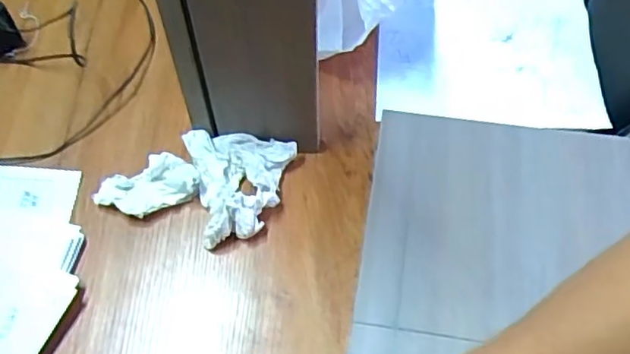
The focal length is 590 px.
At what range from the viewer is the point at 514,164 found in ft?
1.58

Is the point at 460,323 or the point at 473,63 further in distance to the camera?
the point at 473,63

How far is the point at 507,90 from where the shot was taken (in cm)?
55.7

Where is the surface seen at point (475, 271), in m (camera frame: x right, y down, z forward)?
(0.122, 0.072, 0.445)

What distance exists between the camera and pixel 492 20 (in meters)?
0.60

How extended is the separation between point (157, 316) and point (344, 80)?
0.28 m

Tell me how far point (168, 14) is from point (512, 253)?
1.010 feet

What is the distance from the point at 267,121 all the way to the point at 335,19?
0.14 metres

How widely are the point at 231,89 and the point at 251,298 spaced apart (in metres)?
0.17

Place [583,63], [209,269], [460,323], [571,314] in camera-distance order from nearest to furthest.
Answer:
[571,314] → [460,323] → [209,269] → [583,63]

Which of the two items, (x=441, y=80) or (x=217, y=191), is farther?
(x=441, y=80)

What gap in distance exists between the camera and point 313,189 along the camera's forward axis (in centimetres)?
50.4

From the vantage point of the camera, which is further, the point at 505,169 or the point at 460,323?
the point at 505,169

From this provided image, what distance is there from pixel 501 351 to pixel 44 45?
512 millimetres

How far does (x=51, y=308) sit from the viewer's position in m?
0.44

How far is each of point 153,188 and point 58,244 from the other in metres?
0.09

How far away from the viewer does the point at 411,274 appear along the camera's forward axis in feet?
1.46

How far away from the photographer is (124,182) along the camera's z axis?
494 millimetres

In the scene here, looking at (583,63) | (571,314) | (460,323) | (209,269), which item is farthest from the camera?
(583,63)

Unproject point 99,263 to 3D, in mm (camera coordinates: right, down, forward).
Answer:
(-173, 69, 470)

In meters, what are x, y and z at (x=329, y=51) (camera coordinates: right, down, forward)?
(0.013, -0.118, 0.550)

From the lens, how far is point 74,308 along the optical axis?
449 millimetres

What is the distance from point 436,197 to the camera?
47.5 centimetres
